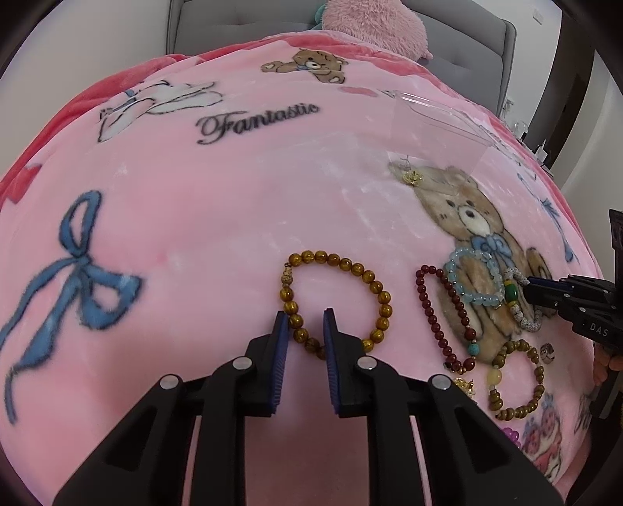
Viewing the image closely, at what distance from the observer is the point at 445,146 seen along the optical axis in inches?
6.62

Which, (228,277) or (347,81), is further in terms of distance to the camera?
(347,81)

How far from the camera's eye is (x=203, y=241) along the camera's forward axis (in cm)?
14.0

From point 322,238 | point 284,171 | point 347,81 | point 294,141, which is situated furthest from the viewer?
point 347,81

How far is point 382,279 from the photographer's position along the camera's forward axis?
0.141m

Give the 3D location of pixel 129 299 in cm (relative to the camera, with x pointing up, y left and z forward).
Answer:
(-2.1, 10.0, 10.6)

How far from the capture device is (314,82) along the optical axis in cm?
35.0

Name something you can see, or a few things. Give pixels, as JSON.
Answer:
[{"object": "clear plastic tray", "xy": [440, 125]}, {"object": "amber-brown round-bead bracelet", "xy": [339, 300]}]

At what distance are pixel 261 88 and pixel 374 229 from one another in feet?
0.997

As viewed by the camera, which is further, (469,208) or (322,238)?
(469,208)

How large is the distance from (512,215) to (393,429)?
29.8cm

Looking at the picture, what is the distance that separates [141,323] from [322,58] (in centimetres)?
64.8

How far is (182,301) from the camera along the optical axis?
11.4 cm

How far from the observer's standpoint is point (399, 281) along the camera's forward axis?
5.60 inches

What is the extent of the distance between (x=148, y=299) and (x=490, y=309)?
222 millimetres

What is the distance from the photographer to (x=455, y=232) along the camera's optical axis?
0.178m

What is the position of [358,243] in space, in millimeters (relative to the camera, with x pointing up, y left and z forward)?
(12, -33, 155)

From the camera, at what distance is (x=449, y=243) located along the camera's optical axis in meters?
0.168
